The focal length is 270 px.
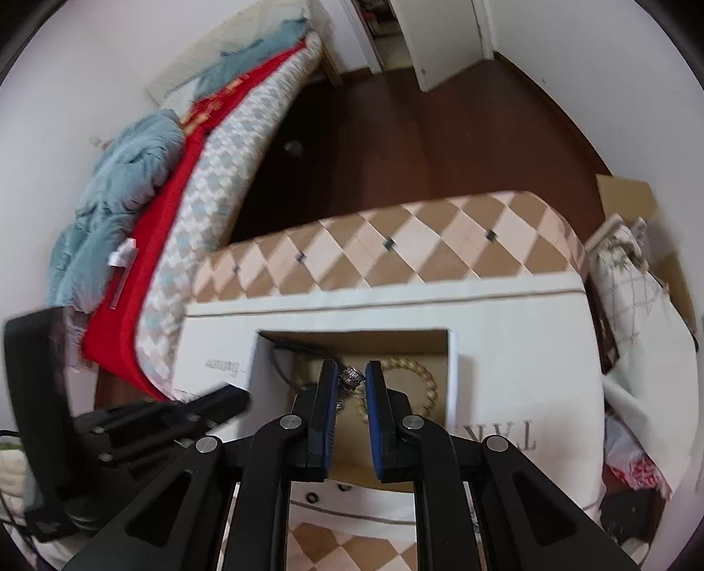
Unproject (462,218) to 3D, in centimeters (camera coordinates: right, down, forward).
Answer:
(13.3, -8.2, 30.6)

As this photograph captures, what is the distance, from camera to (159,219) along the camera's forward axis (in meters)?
0.528

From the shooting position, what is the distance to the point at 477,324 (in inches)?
9.79

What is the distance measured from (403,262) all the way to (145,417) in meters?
0.288

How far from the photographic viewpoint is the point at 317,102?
5.349 feet

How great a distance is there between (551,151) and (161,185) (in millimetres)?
1422

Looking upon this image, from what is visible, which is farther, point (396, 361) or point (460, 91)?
point (460, 91)

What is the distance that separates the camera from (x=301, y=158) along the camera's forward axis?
1.310 meters

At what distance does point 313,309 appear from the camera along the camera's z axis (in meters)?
0.323

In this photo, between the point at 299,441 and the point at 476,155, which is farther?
the point at 476,155

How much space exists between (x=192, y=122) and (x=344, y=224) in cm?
132.7

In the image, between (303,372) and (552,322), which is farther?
(303,372)

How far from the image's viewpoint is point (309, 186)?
1171mm

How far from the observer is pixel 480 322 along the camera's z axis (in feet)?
0.815

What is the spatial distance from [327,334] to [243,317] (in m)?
0.183

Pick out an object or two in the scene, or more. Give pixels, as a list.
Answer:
- silver chain [352, 375]

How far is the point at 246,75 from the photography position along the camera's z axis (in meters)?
1.117

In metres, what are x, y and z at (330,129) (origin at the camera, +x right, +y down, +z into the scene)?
(-0.120, -0.877, 1.360)
